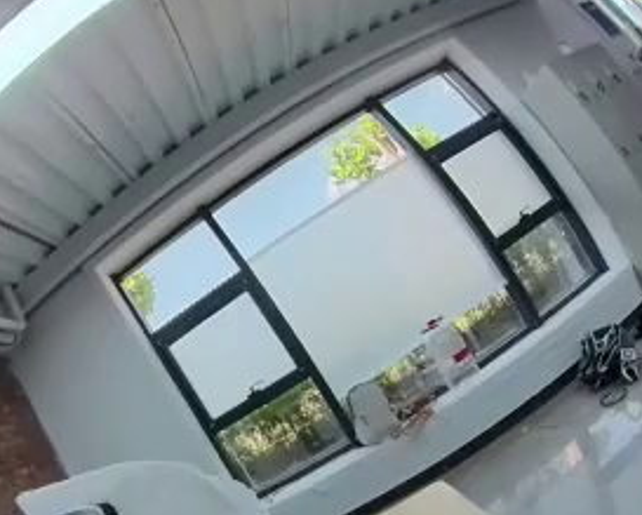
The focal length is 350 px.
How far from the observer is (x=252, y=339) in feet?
8.243

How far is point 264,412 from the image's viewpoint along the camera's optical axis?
7.767ft

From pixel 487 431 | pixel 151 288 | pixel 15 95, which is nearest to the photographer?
pixel 15 95

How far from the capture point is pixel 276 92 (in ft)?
8.720

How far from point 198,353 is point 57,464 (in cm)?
139.9

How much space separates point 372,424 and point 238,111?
7.536 ft

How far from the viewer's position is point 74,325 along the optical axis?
7.138ft

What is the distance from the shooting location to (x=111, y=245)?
2.342m

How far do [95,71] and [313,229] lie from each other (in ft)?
5.697

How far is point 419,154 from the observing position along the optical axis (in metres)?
2.956

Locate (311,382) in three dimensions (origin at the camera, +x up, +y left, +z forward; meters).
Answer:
(-0.849, 0.035, 2.453)

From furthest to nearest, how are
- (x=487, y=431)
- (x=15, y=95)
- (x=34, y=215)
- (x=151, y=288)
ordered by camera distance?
(x=151, y=288) > (x=487, y=431) > (x=34, y=215) > (x=15, y=95)

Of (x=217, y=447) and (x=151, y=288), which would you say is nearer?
(x=217, y=447)

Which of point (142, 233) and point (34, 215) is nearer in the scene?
point (34, 215)

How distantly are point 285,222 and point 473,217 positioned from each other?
1.362m

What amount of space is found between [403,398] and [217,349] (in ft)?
4.486

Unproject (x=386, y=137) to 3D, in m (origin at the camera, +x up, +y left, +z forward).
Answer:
(0.936, -0.529, 3.066)

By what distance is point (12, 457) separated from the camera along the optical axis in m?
1.417

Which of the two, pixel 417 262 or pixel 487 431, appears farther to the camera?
pixel 417 262

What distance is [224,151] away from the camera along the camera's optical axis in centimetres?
259.5

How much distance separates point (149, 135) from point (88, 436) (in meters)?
2.160

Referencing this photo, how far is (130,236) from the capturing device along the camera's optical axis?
2374 millimetres

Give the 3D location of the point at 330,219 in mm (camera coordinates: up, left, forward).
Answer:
(274, -70, 2825)
